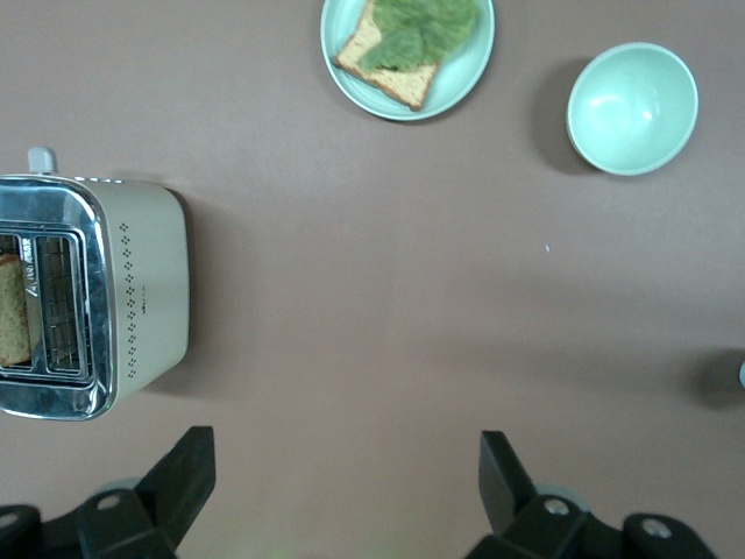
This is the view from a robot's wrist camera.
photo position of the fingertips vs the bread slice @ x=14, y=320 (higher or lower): lower
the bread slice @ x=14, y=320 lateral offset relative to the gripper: 346 mm to the left
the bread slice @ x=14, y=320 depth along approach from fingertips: 277 mm
